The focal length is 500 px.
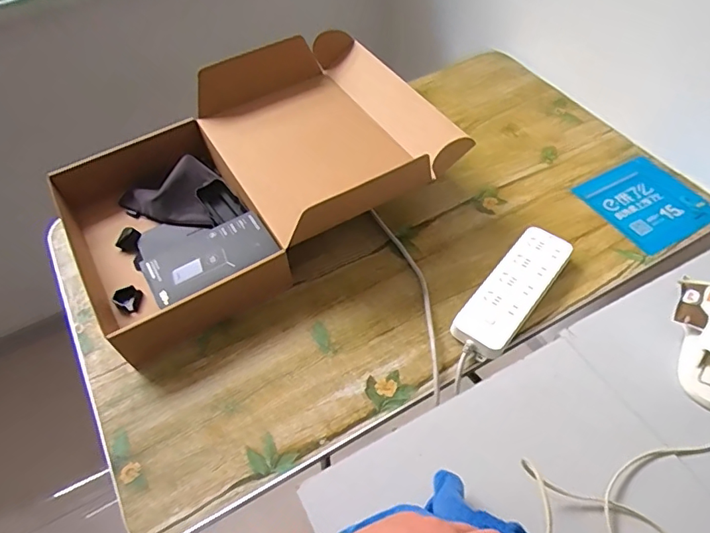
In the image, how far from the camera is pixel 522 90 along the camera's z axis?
40.44 inches

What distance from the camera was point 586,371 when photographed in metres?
0.64

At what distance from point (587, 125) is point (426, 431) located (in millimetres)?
698

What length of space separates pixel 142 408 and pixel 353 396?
27.8 cm

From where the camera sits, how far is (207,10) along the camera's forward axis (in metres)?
1.12

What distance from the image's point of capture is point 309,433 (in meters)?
0.62

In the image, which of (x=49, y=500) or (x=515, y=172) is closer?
(x=515, y=172)

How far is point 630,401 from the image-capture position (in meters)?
0.61

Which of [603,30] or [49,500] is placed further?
[49,500]

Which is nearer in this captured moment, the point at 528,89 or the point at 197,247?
the point at 197,247

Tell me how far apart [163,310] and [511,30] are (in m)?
1.35

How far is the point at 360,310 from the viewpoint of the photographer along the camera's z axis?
72.7cm

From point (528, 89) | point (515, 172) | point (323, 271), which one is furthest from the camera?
point (528, 89)

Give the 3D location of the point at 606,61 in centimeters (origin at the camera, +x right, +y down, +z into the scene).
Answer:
(73.1, -59.3, 148.7)

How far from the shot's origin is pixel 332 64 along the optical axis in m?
0.95

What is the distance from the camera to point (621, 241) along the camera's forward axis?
79.1cm

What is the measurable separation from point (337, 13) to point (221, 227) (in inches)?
35.90

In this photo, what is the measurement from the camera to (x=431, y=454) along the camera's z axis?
582 millimetres

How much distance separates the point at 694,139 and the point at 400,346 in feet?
4.19

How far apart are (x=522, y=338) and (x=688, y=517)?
0.27 meters

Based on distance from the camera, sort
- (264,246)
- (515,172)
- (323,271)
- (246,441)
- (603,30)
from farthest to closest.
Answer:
(603,30) > (515,172) > (323,271) > (264,246) > (246,441)

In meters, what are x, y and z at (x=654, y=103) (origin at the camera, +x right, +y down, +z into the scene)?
(0.861, -0.467, 1.470)

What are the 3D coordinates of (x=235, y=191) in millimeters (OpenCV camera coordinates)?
(-193, -120, 807)
